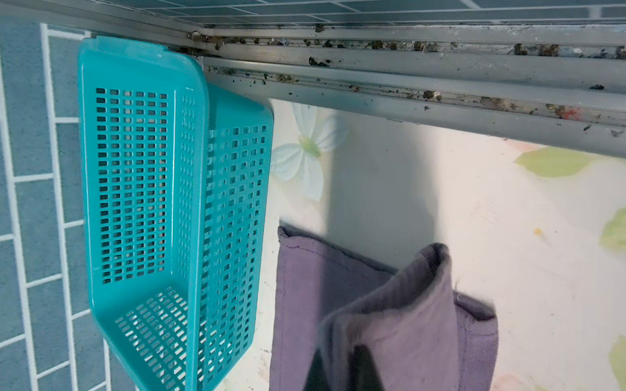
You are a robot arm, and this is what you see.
Relative to the camera, the surface at (186,89) sits at a depth of 0.437 meters.
The real-world distance between the surface at (122,345) and the surface at (496,85) is approximately 0.502 meters.
Between the surface at (122,345) and the surface at (547,219), the one closer to the camera is the surface at (547,219).
Between the surface at (531,192) and the surface at (135,94), the one that lies farther from the camera is the surface at (135,94).
